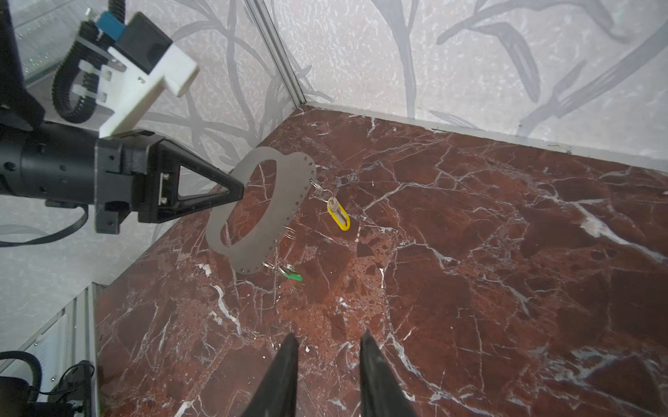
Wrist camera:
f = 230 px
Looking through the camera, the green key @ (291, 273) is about 15 in away.
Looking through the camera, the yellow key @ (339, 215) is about 15 in away.
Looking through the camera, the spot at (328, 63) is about 23 in away.
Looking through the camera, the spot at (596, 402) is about 8 in away.
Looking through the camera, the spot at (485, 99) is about 16 in away.
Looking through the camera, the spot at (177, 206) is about 8 in away.
